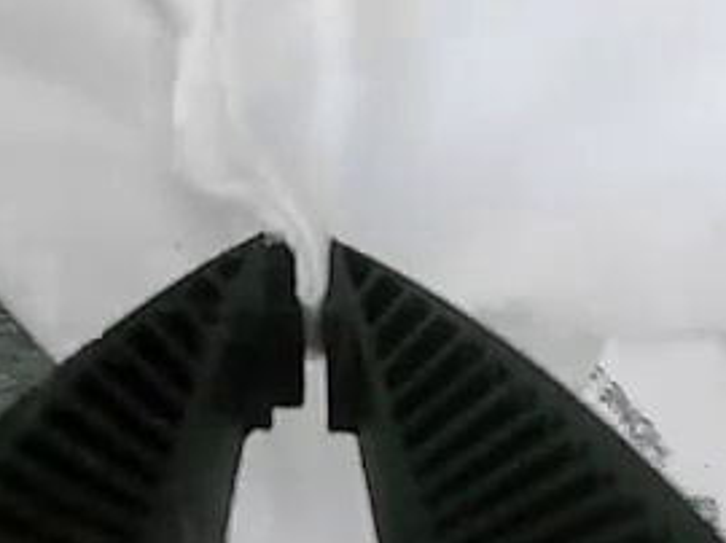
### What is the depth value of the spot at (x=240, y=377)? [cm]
Approx. 12.0cm

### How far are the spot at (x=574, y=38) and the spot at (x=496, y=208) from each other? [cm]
Approx. 2.4cm

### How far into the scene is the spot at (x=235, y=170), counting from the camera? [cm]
Approx. 15.2cm

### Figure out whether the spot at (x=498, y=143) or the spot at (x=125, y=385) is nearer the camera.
The spot at (x=125, y=385)

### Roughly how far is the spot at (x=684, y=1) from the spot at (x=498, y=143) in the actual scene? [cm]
Approx. 2.9cm

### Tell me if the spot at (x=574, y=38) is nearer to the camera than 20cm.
Yes

